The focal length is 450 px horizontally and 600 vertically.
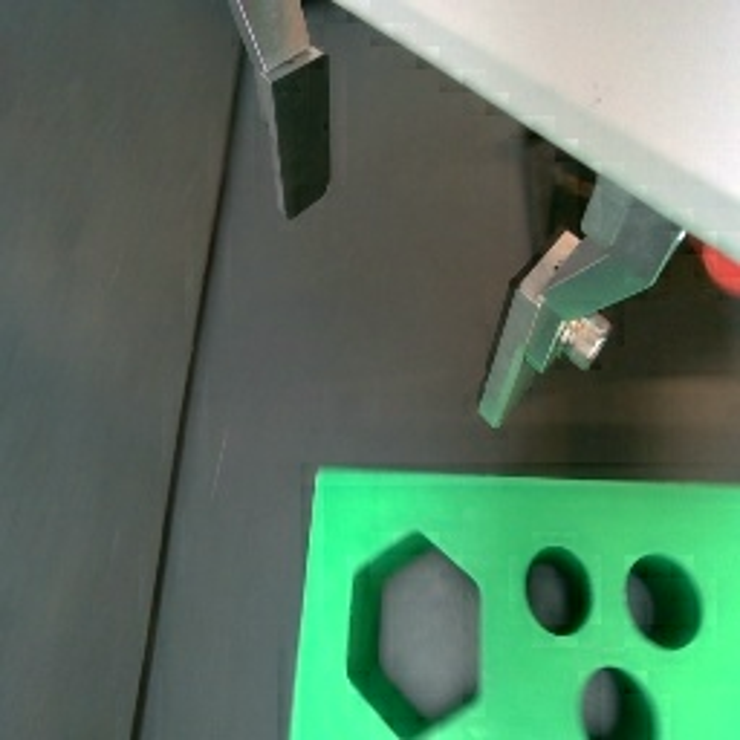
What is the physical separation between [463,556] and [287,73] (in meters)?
0.134

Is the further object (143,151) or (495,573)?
(143,151)

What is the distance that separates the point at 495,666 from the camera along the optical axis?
0.502 ft

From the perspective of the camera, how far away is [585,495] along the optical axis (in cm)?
16.0

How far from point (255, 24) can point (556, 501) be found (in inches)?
5.90

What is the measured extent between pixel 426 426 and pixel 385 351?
0.134 ft

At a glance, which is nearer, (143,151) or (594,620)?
(594,620)

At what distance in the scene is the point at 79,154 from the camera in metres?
0.268

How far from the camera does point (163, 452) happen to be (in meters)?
0.261

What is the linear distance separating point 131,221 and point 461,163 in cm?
20.5

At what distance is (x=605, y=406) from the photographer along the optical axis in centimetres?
21.4

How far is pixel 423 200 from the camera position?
27.7cm

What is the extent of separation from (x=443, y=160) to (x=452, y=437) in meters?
0.134

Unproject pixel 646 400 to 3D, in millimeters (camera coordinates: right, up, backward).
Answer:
(133, -9, -210)

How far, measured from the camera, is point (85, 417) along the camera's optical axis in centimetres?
24.2

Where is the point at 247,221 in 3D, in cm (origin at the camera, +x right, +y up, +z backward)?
(-7.9, 7.9, -31.2)

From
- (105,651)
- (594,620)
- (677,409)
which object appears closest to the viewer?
(594,620)

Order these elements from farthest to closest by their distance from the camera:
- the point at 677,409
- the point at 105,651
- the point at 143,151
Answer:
the point at 143,151
the point at 105,651
the point at 677,409

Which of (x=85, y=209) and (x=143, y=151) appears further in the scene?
(x=143, y=151)

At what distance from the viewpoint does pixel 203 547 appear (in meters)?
0.250

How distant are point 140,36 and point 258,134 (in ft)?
0.294

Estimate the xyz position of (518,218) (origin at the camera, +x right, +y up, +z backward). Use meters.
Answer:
(0.089, 0.066, -0.255)

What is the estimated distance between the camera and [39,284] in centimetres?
24.2
